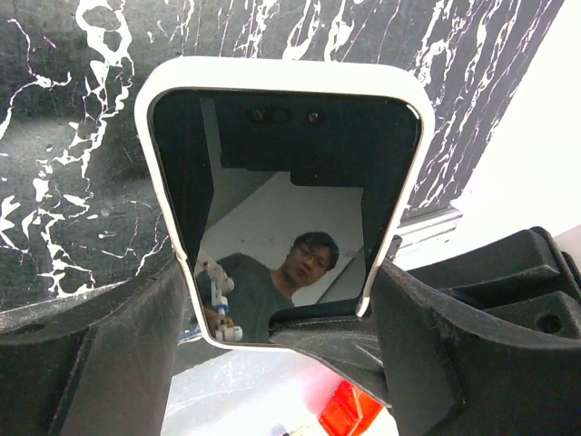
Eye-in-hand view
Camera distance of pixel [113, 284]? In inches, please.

10.6 inches

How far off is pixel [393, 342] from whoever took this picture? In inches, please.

4.5 inches

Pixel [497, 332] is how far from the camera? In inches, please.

2.8 inches

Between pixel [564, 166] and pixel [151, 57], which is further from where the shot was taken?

pixel [564, 166]

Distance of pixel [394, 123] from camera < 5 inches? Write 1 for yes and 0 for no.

1

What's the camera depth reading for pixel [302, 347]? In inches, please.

6.7 inches

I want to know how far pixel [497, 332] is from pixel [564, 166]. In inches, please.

22.8 inches

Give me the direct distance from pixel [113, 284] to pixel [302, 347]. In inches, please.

6.7 inches

